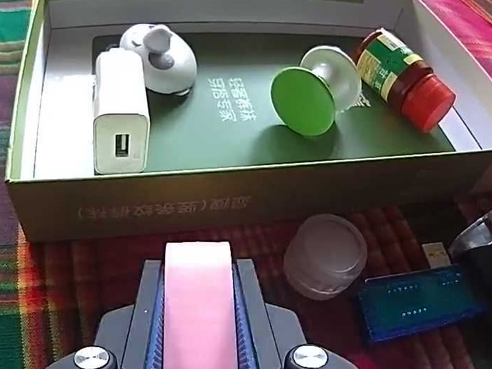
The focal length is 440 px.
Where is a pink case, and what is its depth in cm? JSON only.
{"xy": [200, 346], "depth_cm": 9.7}
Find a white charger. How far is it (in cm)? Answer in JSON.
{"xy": [122, 123], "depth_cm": 15.3}
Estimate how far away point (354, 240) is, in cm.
14.7
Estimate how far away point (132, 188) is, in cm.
13.5
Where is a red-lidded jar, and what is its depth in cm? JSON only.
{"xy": [408, 85], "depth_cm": 20.2}
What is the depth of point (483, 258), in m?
0.15
